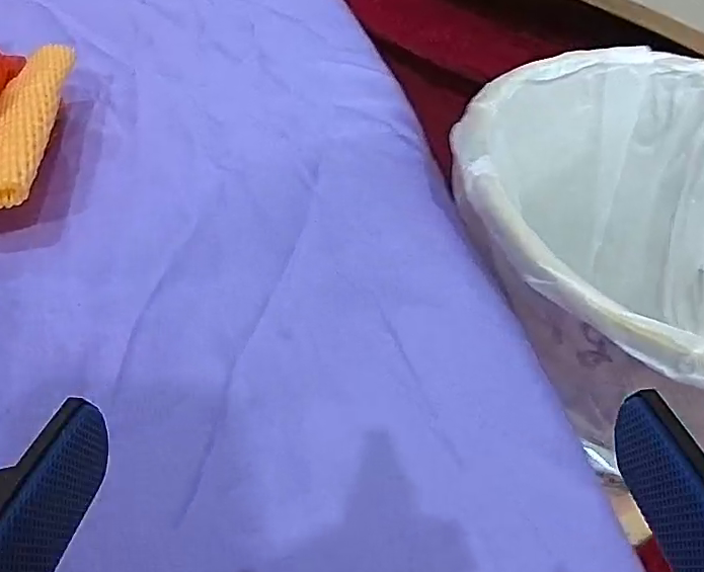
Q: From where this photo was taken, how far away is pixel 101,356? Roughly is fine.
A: Roughly 26 centimetres from the viewpoint.
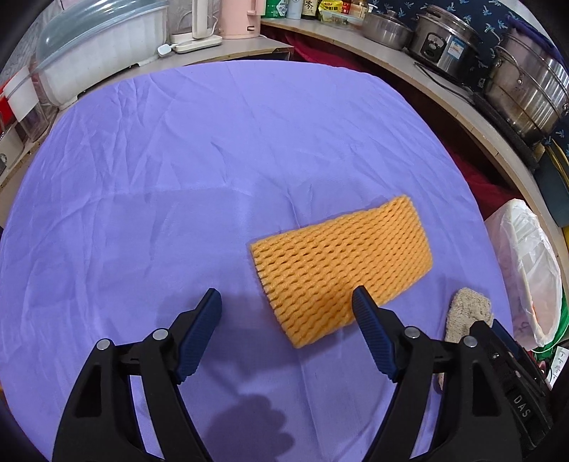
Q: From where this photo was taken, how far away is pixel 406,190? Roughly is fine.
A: Roughly 19 centimetres from the viewpoint.
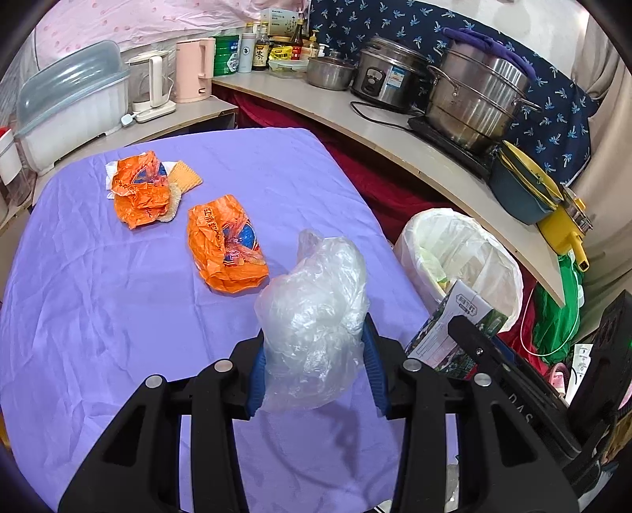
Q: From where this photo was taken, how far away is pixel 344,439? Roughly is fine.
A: Roughly 18 centimetres from the viewpoint.
